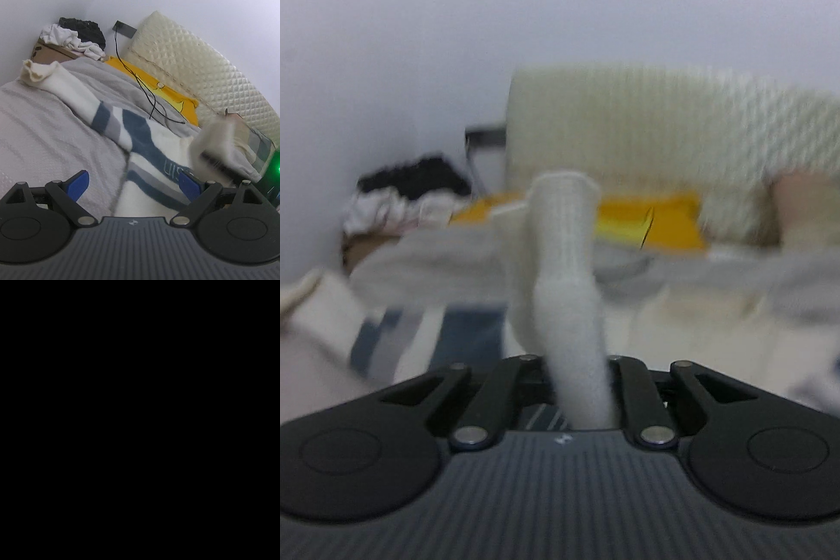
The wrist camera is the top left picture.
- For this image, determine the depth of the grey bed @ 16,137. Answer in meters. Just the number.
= 0.218
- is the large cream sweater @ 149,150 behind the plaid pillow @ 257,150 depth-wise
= No
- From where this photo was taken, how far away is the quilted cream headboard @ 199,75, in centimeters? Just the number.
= 98.7
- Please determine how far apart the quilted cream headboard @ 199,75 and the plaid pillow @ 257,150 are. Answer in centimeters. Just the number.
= 73.7
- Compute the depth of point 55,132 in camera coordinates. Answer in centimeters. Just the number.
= 28.3
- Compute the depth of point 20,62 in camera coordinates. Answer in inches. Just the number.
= 25.8
